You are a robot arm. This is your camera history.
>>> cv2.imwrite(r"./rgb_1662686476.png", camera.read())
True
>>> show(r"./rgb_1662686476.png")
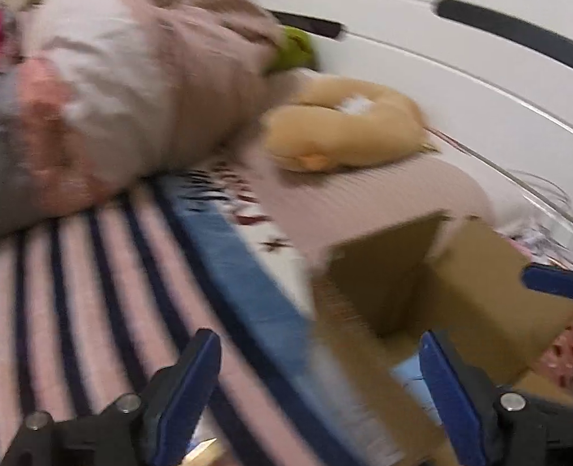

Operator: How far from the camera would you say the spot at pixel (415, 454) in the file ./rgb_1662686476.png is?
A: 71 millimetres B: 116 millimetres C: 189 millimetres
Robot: C: 189 millimetres
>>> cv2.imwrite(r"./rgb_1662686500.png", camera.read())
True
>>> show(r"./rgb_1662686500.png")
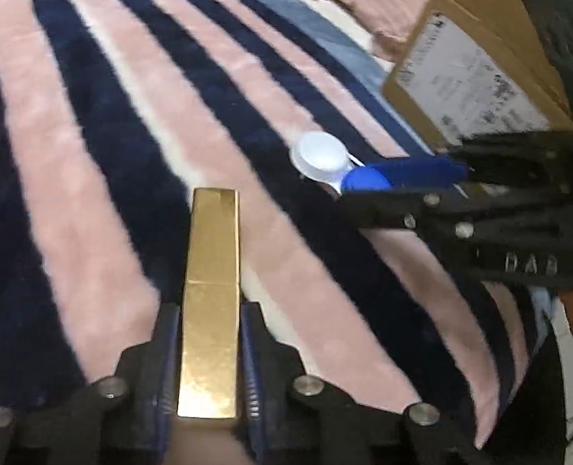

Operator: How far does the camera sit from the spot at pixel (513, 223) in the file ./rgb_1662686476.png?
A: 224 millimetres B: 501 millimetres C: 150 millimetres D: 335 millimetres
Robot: B: 501 millimetres
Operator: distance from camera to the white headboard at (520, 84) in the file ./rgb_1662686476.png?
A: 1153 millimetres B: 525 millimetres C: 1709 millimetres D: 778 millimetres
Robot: B: 525 millimetres
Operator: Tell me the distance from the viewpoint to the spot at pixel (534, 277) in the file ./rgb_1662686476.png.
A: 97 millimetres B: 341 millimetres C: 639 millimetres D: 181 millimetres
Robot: D: 181 millimetres
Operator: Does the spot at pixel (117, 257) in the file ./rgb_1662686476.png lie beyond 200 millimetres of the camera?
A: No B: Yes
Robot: B: Yes
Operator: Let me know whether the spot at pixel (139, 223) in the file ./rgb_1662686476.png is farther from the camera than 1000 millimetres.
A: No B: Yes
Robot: A: No
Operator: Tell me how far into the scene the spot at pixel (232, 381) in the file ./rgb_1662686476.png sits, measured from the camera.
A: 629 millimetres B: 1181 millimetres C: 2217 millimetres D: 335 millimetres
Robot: D: 335 millimetres
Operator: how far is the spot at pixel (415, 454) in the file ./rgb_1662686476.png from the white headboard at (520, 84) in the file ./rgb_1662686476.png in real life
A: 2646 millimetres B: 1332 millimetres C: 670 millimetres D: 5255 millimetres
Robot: C: 670 millimetres
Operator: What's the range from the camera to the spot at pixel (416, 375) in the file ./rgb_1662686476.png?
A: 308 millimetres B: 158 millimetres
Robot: A: 308 millimetres
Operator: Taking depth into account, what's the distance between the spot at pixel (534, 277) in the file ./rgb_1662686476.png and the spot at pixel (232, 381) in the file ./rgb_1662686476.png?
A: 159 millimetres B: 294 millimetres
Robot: B: 294 millimetres
